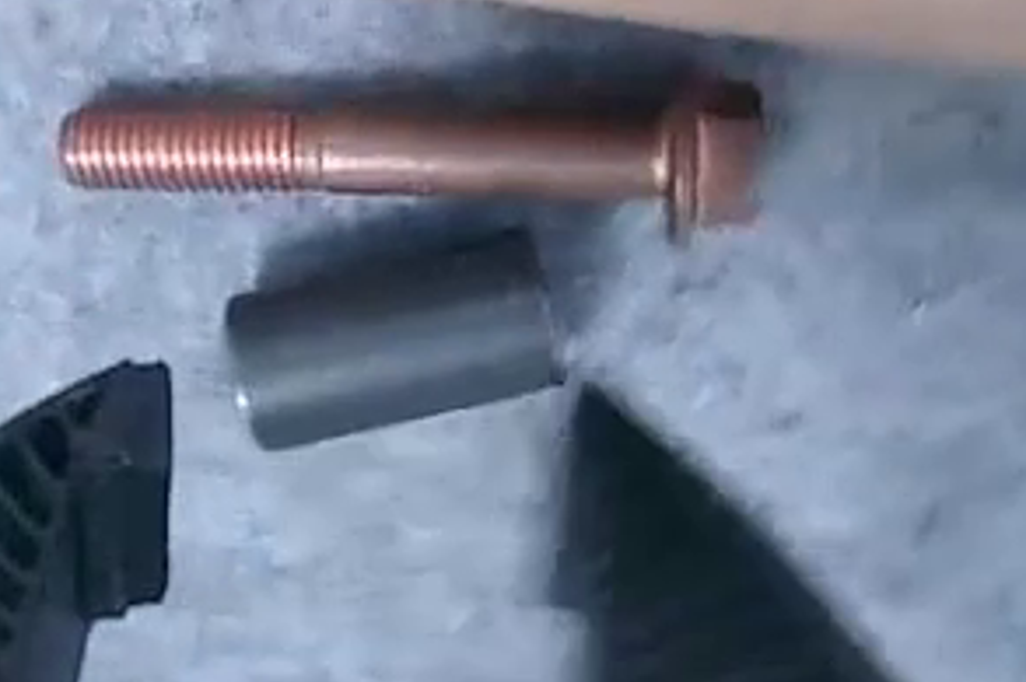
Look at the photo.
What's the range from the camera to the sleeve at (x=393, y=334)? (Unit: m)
About 0.164m.
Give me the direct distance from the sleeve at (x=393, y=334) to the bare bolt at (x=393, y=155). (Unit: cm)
About 1.9cm.
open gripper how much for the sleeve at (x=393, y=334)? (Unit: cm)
Somewhere near 1.7cm.
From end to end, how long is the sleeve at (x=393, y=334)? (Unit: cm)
close to 3.4cm
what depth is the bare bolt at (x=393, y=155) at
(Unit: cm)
It's roughly 16.8cm from the lens.
